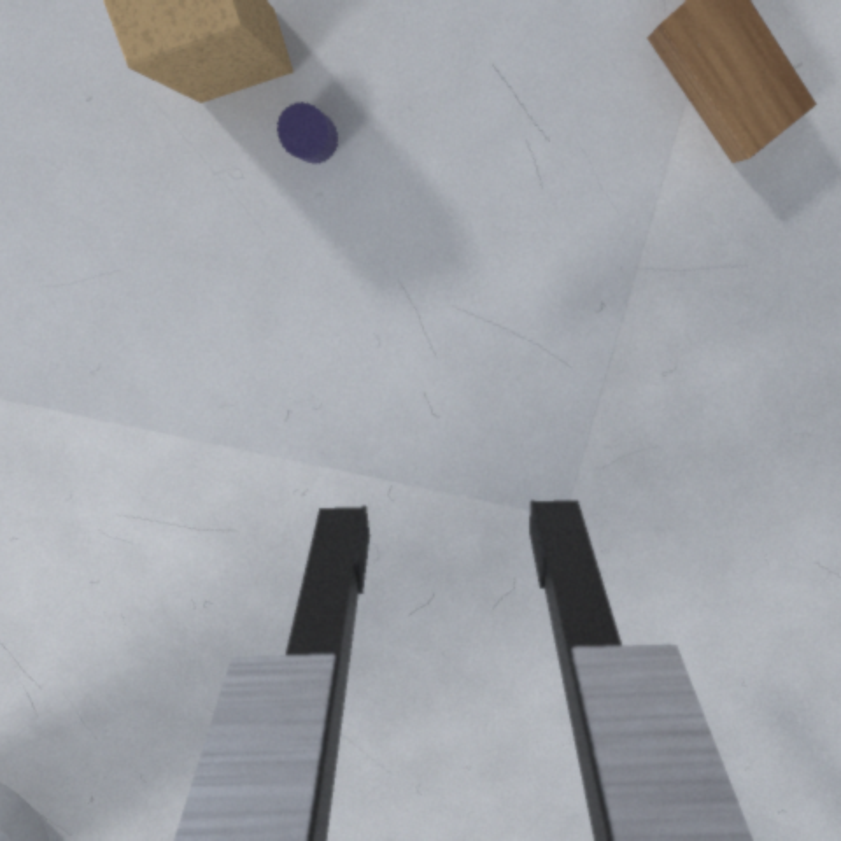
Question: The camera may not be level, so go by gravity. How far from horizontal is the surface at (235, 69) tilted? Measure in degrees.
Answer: ~90°

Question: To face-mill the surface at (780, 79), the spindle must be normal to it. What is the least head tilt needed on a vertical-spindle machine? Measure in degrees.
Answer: ~0°

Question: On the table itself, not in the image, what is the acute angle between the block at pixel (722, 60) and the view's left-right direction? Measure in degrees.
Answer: ~49°

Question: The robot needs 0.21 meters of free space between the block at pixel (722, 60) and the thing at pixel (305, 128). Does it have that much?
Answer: no

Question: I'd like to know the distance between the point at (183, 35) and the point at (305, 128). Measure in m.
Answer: ~0.05 meters

